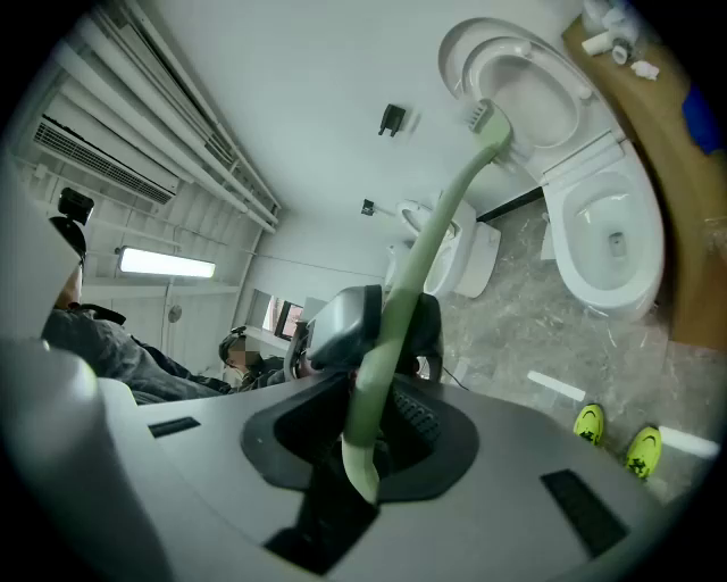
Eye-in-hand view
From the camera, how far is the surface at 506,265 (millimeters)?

1047 millimeters

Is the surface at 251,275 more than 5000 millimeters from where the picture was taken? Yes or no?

no

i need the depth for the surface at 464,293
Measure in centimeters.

131.0 centimeters

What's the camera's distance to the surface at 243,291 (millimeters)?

3061 millimeters

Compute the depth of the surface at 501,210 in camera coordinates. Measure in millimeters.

1141 millimeters

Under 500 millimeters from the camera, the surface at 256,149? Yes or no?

no

